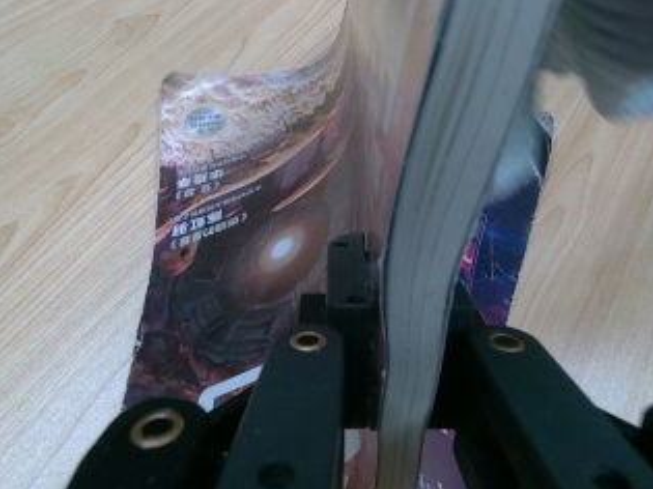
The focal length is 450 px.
Operator: Estimate how far point [544, 353] lies from point [546, 340] in the physical scene.
Robot: 16.1cm
Operator: Estimate how far point [231, 247] lies from point [411, 272] in the physical scene.
Robot: 17.4cm
Operator: Estimate how far point [179, 326] lies from point [637, 409] in the physical scene.
Robot: 21.3cm
Operator: Is the camera closer to point [411, 272] than to point [637, 409]? Return a boolean.
Robot: True
Operator: please estimate depth for point [231, 247]
Robot: 22.9cm
